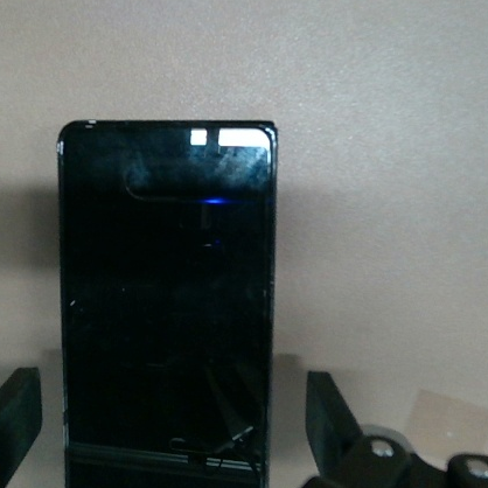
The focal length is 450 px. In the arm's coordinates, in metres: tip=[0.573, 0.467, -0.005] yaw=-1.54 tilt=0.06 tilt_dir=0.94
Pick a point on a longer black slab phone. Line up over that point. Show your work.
Longer black slab phone: at (166, 202)
Where the gripper would land: (177, 379)
Gap right in the picture ≈ -0.001 m
Gap up in the picture ≈ 0.065 m
Picture right, in the arm's axes = (cos(yaw), sin(yaw)) = (cos(-1.54), sin(-1.54)) = (0.031, -1.000)
Picture up, in the arm's axes = (-sin(yaw), cos(yaw)) = (1.000, 0.031)
Move = gap right · picture right + gap up · picture up = -0.001 · (0.031, -1.000) + 0.065 · (1.000, 0.031) = (0.065, 0.003) m
Target = tip + move = (0.573, 0.467) + (0.065, 0.003) = (0.638, 0.470) m
Distance to move = √(0.065² + 0.003²) = 0.065 m
Lined up before moving (within 0.02 m)? 0.065 ≥ 0.02, so no
